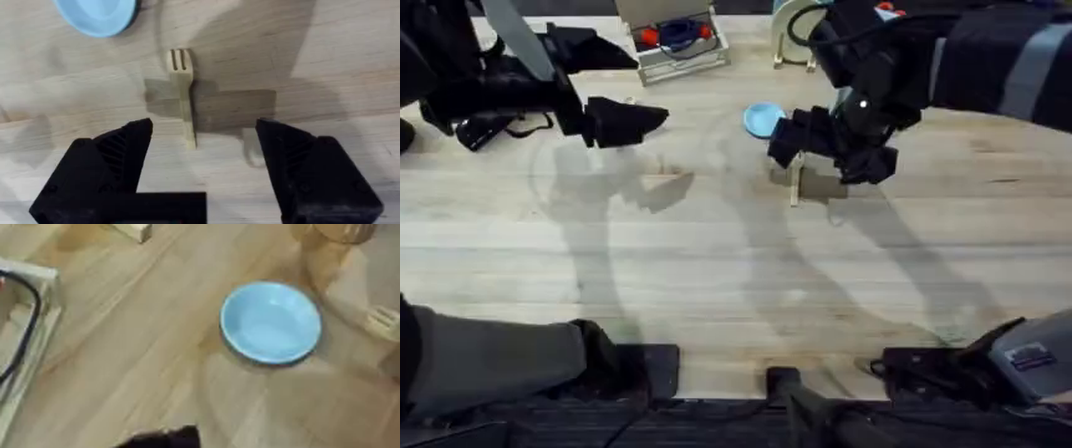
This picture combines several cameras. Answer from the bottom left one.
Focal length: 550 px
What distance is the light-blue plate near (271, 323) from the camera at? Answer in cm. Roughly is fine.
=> It's roughly 44 centimetres from the lens.
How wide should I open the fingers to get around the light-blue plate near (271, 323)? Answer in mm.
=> Around 81 millimetres, I'd say.
